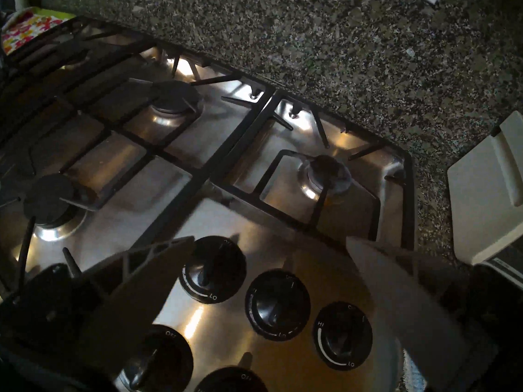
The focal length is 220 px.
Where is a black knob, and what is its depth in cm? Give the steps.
Pixel: (276, 303)
Edge pixels: (261, 273), (293, 337)
Span in the image = sqrt((293 - 261)**2 + (337 - 273)**2) = 72 px
Actual span ~ 6.9 cm
Depth = focal length * actual span / span in the image = 220 * 6.9 / 72 = 21.1 cm
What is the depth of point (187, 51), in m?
0.42
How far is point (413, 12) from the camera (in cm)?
27.9
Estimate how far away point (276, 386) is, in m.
0.17
